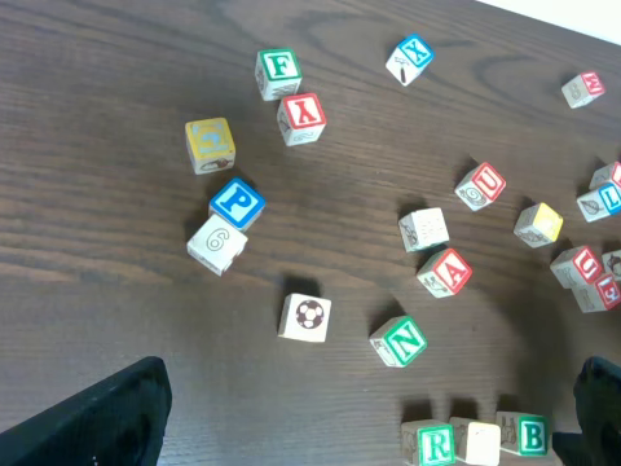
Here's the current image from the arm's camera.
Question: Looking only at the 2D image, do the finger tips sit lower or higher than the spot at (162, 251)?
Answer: Lower

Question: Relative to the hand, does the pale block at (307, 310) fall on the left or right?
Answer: left

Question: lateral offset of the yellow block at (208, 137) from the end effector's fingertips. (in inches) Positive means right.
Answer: -4.7

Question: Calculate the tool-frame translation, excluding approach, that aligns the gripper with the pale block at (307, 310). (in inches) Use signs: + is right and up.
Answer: [-1.8, -4.4]

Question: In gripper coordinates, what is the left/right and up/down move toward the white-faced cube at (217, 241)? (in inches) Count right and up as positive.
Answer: [-4.2, -2.4]

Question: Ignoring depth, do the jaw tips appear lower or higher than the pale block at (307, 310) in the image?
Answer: Lower

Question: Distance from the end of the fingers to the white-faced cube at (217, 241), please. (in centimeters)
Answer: 22.7

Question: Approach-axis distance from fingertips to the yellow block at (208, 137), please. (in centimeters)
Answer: 24.0

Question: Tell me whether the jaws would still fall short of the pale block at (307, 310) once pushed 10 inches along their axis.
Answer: Nope

